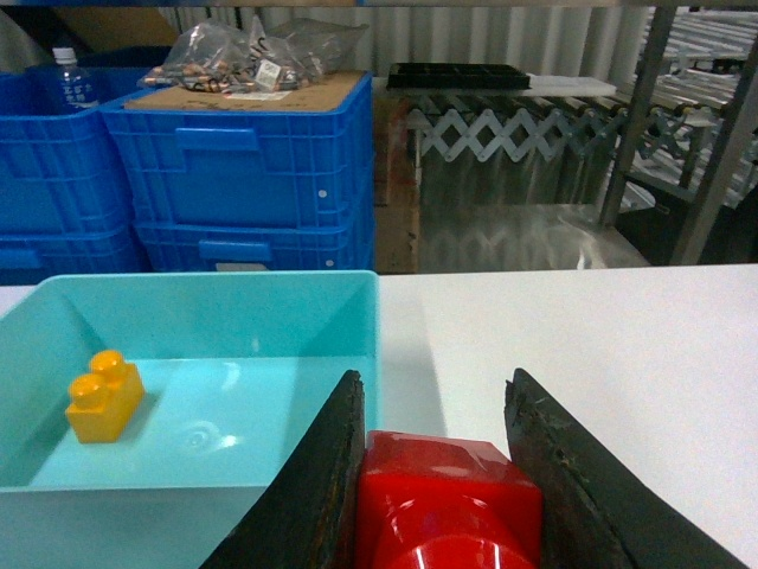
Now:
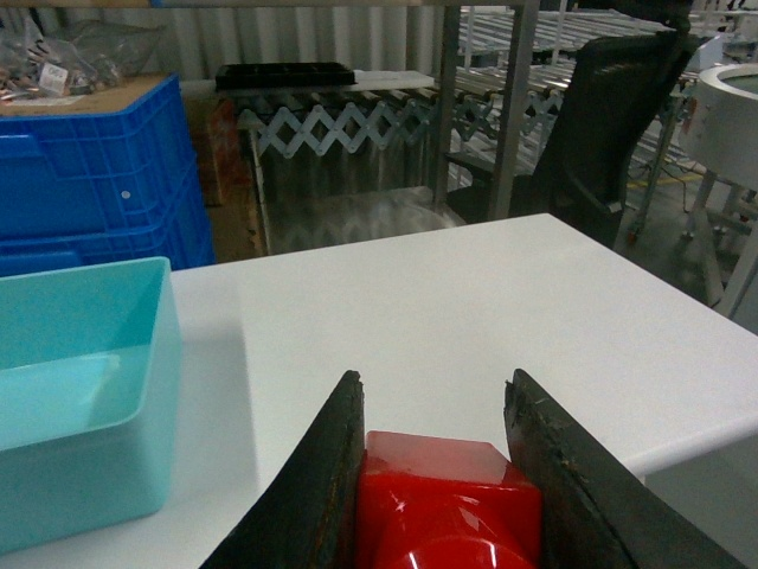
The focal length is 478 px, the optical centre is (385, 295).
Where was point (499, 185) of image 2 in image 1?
[697, 219]
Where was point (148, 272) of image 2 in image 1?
[356, 284]
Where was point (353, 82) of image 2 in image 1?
[527, 87]
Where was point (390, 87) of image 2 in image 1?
[565, 94]
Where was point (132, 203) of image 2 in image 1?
[326, 202]
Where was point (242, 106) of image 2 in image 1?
[411, 105]
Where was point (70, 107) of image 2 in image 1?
[281, 102]
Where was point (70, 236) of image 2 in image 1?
[265, 228]
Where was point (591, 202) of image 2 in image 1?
out of view
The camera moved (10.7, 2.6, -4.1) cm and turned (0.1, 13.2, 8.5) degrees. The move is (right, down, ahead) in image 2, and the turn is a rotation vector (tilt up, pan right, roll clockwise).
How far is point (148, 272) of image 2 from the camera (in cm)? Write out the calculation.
Same point in image 1: (356, 284)
Lens distortion: small
Corrected for the turn = (356, 284) rotated by (-0.1, -13.2, -8.5) degrees = (241, 297)
Disparity in x = 241 − 148 = 93 px
Pixels from centre = 241 − 385 = -144 px
Depth = (focal length × move right − pixels from centre × move ahead) ÷ disparity = (478 × 10.7 − (-144) × (-4.1)) ÷ 93 = (5114.6 − 590.4) ÷ 93 = 4524.2 ÷ 93 = 48.6 cm
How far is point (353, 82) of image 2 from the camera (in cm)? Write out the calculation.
Same point in image 1: (527, 87)
Lens distortion: small
Corrected for the turn = (527, 87) rotated by (-0.1, -13.2, -8.5) degrees = (383, 85)
Disparity in x = 383 − 353 = 30 px
Pixels from centre = 383 − 385 = -2 px
Depth = (focal length × move right − pixels from centre × move ahead) ÷ disparity = (478 × 10.7 − (-2) × (-4.1)) ÷ 30 = (5114.6 − 8.2) ÷ 30 = 5106.4 ÷ 30 = 170.2 cm
